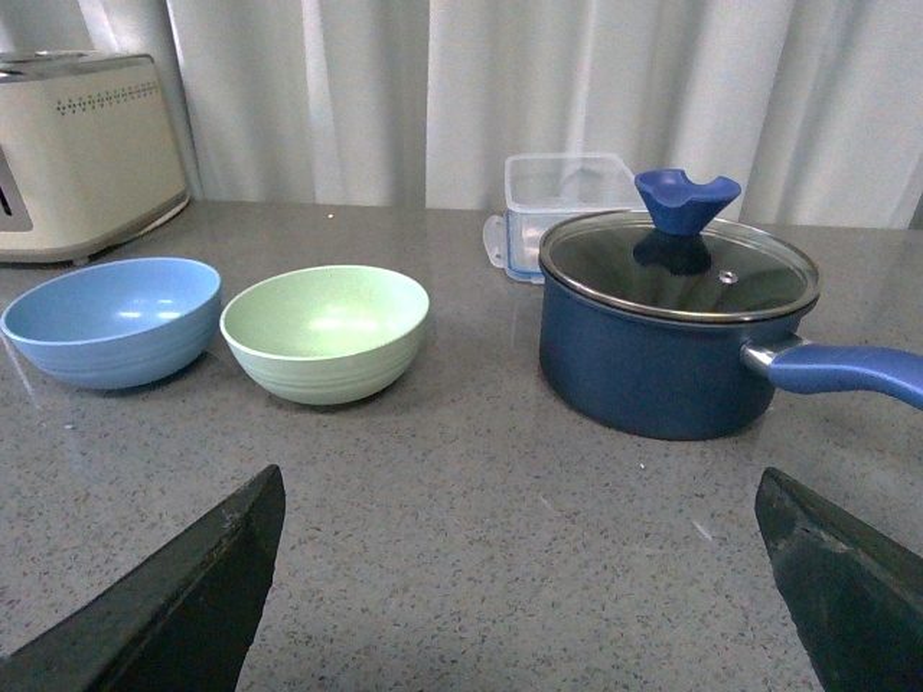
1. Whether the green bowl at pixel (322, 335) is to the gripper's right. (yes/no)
No
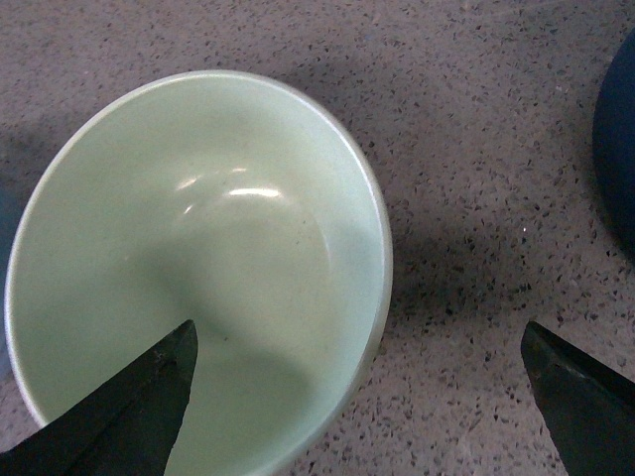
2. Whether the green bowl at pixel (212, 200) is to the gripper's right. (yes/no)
No
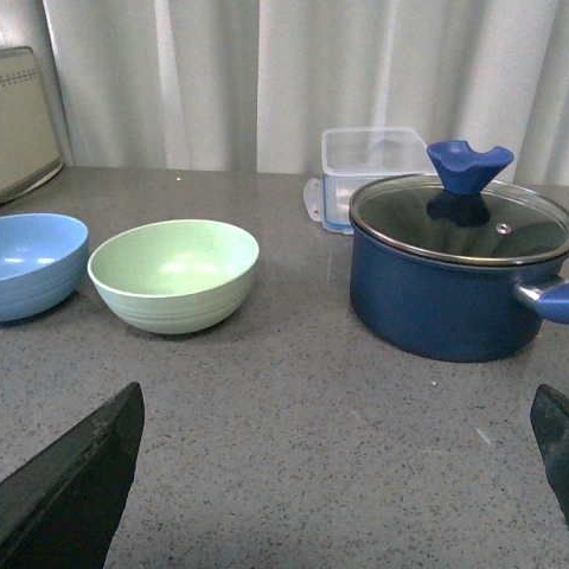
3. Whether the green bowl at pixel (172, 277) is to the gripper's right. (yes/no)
No
